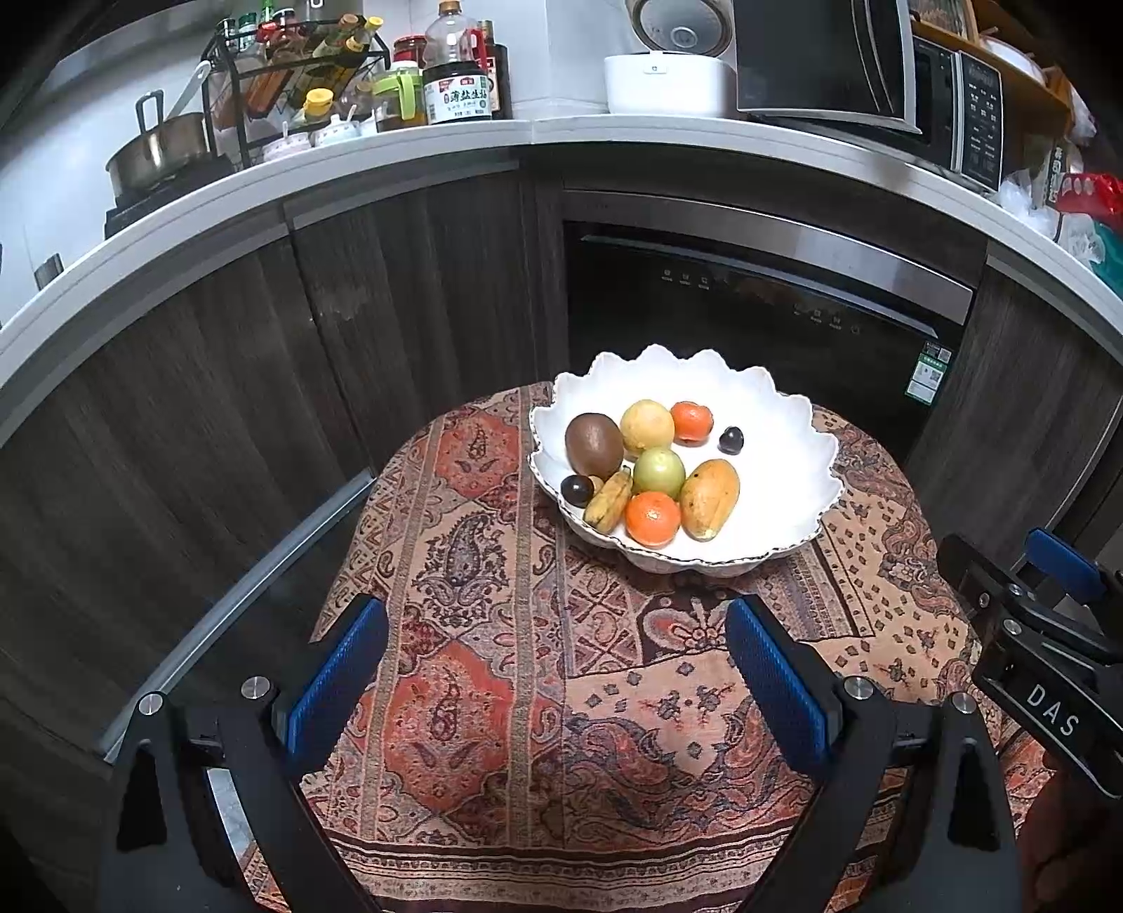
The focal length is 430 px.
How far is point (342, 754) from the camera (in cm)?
23.3
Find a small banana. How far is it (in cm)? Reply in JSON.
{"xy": [606, 508], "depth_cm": 33.0}
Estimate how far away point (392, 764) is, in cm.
23.1
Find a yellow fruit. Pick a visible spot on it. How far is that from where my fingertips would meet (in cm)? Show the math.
Where the fingertips would meet: pixel (554, 590), depth ≈ 13.1 cm
Yellow fruit: pixel (645, 426), depth ≈ 39.4 cm
Forward = object depth - fingertip depth = 39.4 - 13.1 = 26.3 cm
Right of the fingertips ≈ 8.4 cm
Down from the fingertips ≈ -8.2 cm
Straight-line distance = √(forward² + right² + down²) = √(26.3² + 8.4² + (-8.2)²) = 28.8 cm
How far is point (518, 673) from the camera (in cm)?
28.5
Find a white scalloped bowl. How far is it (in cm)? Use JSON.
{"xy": [789, 486], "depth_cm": 36.7}
